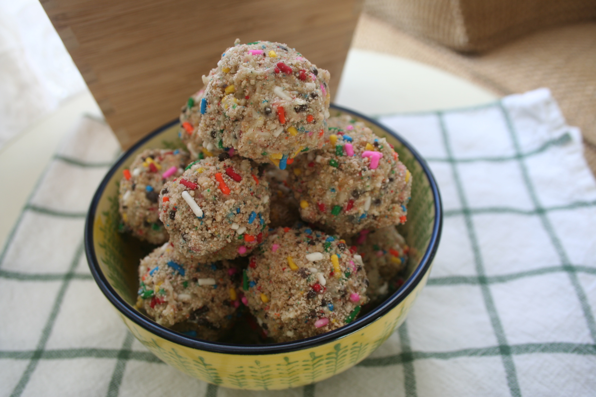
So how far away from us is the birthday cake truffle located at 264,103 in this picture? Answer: 19.2 centimetres
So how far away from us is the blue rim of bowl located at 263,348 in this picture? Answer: 18.7 centimetres
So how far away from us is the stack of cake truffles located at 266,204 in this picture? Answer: 21.6 centimetres
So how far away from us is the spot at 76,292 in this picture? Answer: 28.4 centimetres
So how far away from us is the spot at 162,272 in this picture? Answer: 22.0 centimetres
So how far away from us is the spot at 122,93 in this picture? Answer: 30.3 centimetres
